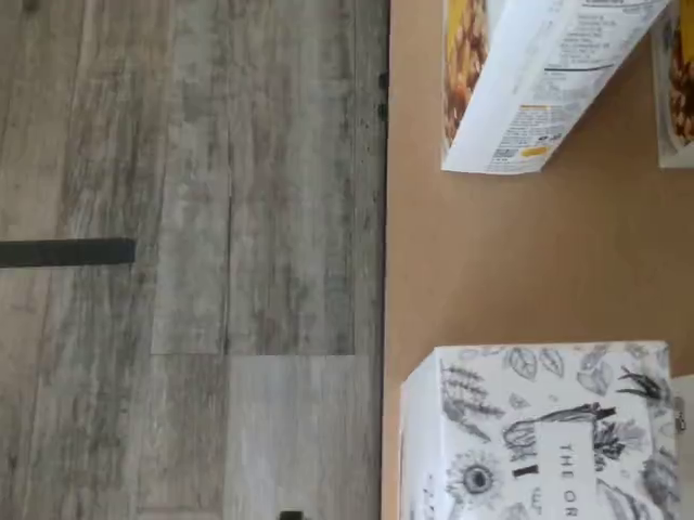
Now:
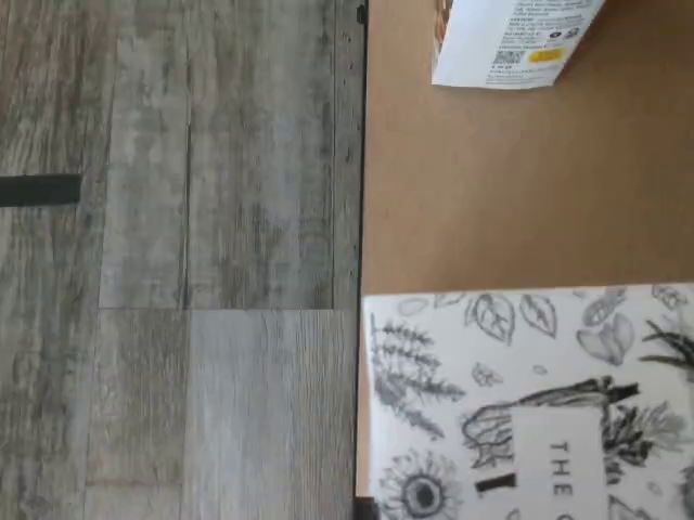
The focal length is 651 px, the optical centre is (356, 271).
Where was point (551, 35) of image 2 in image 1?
[539, 138]
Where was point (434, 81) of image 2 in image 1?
[443, 168]
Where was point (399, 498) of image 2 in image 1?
[461, 481]
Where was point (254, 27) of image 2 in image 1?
[285, 114]
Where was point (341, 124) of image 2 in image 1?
[359, 196]
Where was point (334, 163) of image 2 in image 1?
[354, 229]
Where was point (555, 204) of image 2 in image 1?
[544, 269]
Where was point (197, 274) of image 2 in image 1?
[236, 325]
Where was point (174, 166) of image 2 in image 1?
[216, 231]
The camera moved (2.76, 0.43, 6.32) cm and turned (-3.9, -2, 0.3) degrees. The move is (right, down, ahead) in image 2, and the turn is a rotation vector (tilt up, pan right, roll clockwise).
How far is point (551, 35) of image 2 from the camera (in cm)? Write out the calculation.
In image 1: (539, 138)
Lens distortion: small
Corrected for the turn = (539, 138) rotated by (3.9, 2, -0.3) degrees = (566, 88)
Shift in y = 88 - 35 = 53 px
Pixels from centre = 88 - 271 = -183 px
Depth = (focal length * move down - pixels from centre * move ahead) / shift = (651 * 0.43 - (-183) * 6.32) / 53 = (279.93 - (-1156.56)) / 53 = 1436.49 / 53 = 27.1 cm
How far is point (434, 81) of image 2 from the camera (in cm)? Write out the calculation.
In image 1: (443, 168)
Lens distortion: small
Corrected for the turn = (443, 168) rotated by (3.9, 2, -0.3) degrees = (467, 121)
Shift in y = 121 - 81 = 40 px
Pixels from centre = 121 - 271 = -150 px
Depth = (focal length * move down - pixels from centre * move ahead) / shift = (651 * 0.43 - (-150) * 6.32) / 40 = (279.93 - (-948)) / 40 = 1227.93 / 40 = 30.7 cm
